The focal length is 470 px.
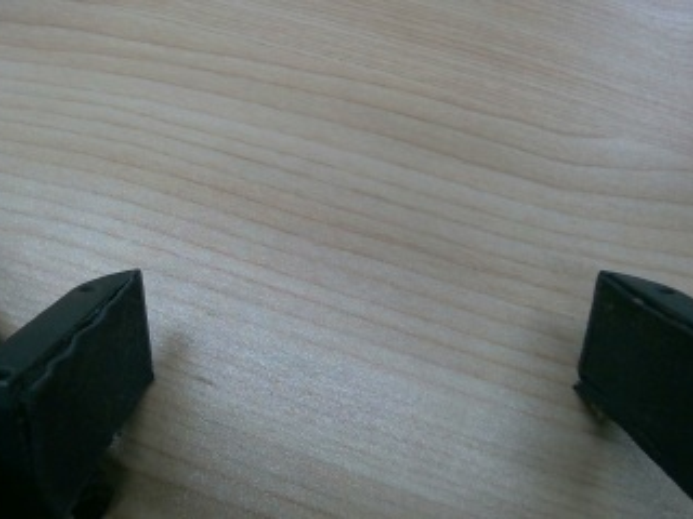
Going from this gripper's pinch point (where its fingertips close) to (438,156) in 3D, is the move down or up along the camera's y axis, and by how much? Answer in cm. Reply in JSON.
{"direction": "up", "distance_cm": 3.3}

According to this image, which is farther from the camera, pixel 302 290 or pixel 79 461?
pixel 302 290

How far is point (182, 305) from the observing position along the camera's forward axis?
0.102m

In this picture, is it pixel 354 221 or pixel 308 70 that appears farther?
pixel 308 70

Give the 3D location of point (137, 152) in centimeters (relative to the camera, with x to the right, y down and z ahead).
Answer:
(-5.5, -2.8, 12.1)

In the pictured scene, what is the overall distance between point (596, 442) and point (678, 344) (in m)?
0.035

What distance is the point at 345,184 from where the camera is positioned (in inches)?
4.66

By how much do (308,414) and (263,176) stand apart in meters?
0.060

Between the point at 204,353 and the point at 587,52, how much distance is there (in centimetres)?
13.9

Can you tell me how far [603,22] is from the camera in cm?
15.1

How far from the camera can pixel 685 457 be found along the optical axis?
0.067m

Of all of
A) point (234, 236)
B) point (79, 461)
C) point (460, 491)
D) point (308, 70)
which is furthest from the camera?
point (308, 70)

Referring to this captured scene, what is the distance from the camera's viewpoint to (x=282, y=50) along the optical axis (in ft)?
0.461

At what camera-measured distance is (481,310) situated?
10.4cm

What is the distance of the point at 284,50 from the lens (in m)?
0.140

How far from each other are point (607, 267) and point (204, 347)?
0.092 m

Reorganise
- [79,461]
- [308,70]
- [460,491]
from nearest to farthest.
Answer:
[79,461] → [460,491] → [308,70]

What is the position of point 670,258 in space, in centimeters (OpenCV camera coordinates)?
(7.5, 0.0, 11.2)

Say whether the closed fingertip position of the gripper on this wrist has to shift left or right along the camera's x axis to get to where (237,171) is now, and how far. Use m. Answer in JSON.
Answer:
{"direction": "left", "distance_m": 0.031}

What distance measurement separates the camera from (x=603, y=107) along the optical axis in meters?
0.134

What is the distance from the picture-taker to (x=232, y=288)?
0.104m

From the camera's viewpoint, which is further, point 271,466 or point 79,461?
point 271,466

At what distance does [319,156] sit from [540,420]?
79 mm

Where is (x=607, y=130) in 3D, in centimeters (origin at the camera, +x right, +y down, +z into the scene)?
(7.0, -3.5, 13.0)

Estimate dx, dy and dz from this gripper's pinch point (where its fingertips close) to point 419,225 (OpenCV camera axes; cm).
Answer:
(1.4, -1.4, 0.1)

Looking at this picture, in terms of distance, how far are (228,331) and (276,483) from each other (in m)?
0.032

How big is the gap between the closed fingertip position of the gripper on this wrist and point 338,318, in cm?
1.3
